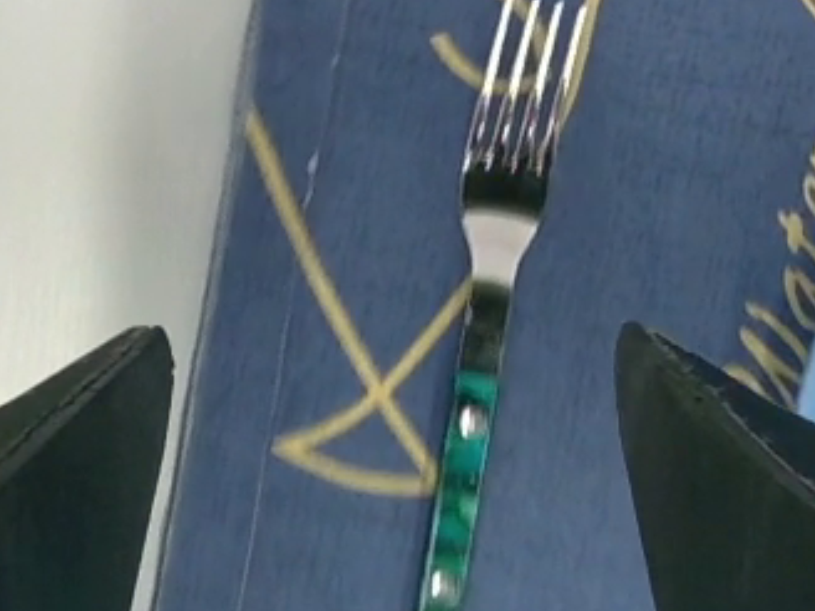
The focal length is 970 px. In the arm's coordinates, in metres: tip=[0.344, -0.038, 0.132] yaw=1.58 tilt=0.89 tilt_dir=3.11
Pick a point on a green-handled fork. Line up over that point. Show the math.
Green-handled fork: at (515, 125)
Going straight down, the gripper lands at: (373, 308)
Error right in the picture ≈ 0.038 m
Error up in the picture ≈ 0.049 m
Picture right, in the arm's axes = (cos(yaw), sin(yaw)) = (cos(1.58), sin(1.58)) = (-0.009, 1.000)
Picture up, in the arm's axes = (-sin(yaw), cos(yaw)) = (-1.000, -0.009)
Move = error right * picture right + error up * picture up = 0.038 * (-0.009, 1.000) + 0.049 * (-1.000, -0.009) = (-0.049, 0.038) m
New position = tip + move = (0.344, -0.038) + (-0.049, 0.038) = (0.295, 0.000) m
Length of the move = sqrt((-0.049)^2 + 0.038^2) = 0.062 m
Lined up already (within 0.02 m)? 0.062 >= 0.02, so no
